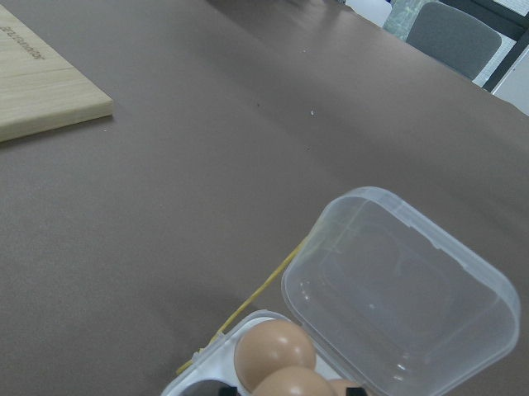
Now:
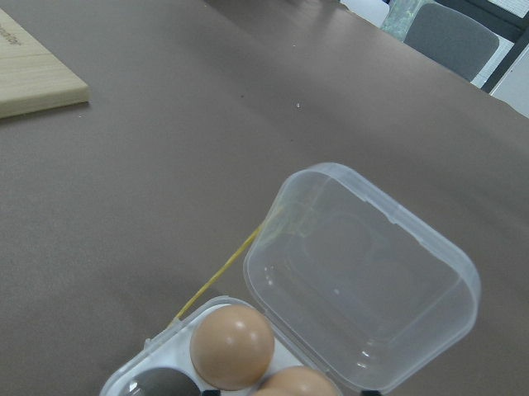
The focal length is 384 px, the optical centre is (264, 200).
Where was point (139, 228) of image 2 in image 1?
[171, 242]
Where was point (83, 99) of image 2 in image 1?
[107, 113]
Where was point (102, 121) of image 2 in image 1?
[126, 135]
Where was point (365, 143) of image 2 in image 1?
[379, 150]
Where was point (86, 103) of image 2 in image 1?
[110, 116]
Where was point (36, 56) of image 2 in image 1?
[60, 71]
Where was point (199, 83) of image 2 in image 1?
[216, 93]
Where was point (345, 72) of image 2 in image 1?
[354, 76]
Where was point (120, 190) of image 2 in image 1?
[150, 204]
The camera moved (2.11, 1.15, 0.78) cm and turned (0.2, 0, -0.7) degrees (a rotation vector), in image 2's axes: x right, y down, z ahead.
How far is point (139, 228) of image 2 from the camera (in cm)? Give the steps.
In image 1: (171, 242)
Lens distortion: small
Without the rotation = (171, 242) rotated by (-0.2, 0, 0.7) degrees = (170, 242)
Disparity in x = 170 - 139 = 31 px
Pixels from centre = 170 - 264 = -94 px
Depth = (focal length · move right - pixels from centre · move ahead) / disparity = (384 · 2.11 - (-94) · 0.78) / 31 = (810.24 - (-73.32)) / 31 = 883.56 / 31 = 28.5 cm
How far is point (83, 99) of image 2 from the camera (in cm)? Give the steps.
In image 1: (107, 113)
Lens distortion: small
Without the rotation = (107, 113) rotated by (-0.2, 0, 0.7) degrees = (108, 112)
Disparity in x = 108 - 83 = 25 px
Pixels from centre = 108 - 264 = -156 px
Depth = (focal length · move right - pixels from centre · move ahead) / disparity = (384 · 2.11 - (-156) · 0.78) / 25 = (810.24 - (-121.68)) / 25 = 931.92 / 25 = 37.3 cm
